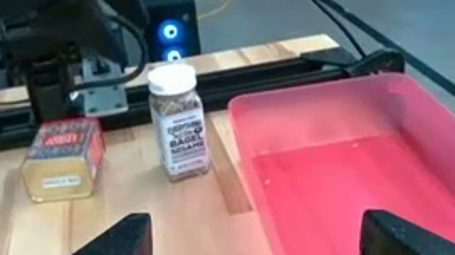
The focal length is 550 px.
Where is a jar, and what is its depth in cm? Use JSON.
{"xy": [178, 119], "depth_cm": 52.3}
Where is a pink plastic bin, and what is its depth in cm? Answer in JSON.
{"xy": [355, 145], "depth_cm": 60.3}
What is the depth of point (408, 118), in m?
0.591
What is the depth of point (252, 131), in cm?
58.4
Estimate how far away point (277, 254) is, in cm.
42.7
